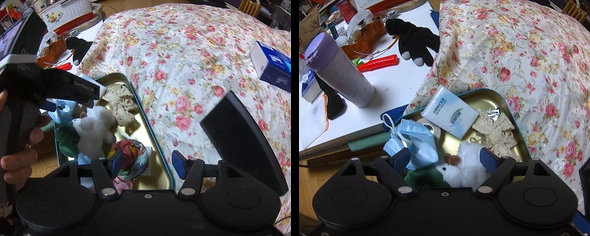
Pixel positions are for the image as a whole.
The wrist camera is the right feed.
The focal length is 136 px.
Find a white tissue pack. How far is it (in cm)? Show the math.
Location: (449, 113)
Opposite edges: (430, 100), (470, 127)
Size in pixels = sqrt((470 - 430)^2 + (127 - 100)^2) = 48 px
Actual size ≈ 7.2 cm
Depth = focal length * actual size / size in pixels = 136 * 7.2 / 48 = 20.4 cm
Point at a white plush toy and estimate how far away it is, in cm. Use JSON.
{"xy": [466, 167], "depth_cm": 16.0}
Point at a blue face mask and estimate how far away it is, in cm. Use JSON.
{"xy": [417, 141], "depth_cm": 16.6}
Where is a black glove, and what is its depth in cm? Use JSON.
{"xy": [415, 45], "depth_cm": 28.8}
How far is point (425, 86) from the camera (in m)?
0.199
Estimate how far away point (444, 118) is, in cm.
18.9
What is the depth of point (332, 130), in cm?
24.8
